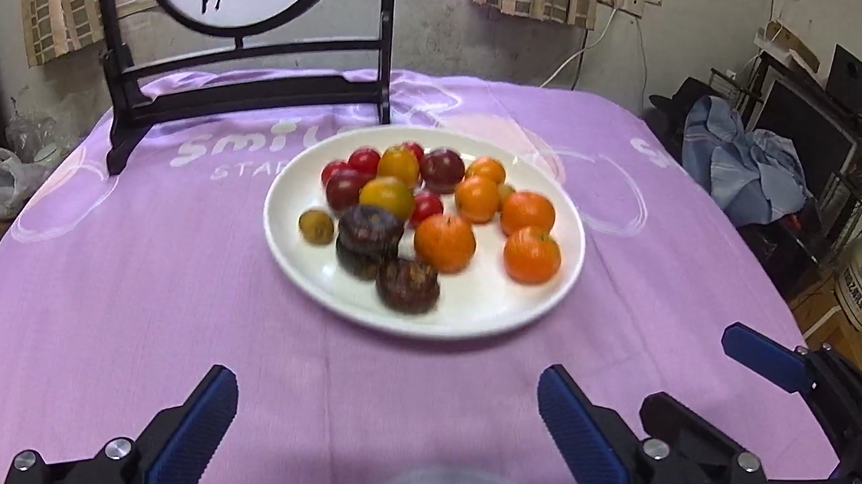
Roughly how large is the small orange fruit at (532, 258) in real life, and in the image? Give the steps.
Real span ≈ 4.1 cm
Edges: (532, 226), (532, 284)
Span in pixels = 284 - 226 = 58 px
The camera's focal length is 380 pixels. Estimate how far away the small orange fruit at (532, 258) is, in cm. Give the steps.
Distance = focal length × real span / span in pixels = 380 × 4.1 / 58 = 26.9 cm
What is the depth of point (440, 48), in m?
0.947
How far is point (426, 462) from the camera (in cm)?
18.8
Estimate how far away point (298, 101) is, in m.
0.420
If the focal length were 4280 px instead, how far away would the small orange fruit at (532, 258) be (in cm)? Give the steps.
Distance = focal length × real span / span in pixels = 4280 × 4.1 / 58 = 302.6 cm
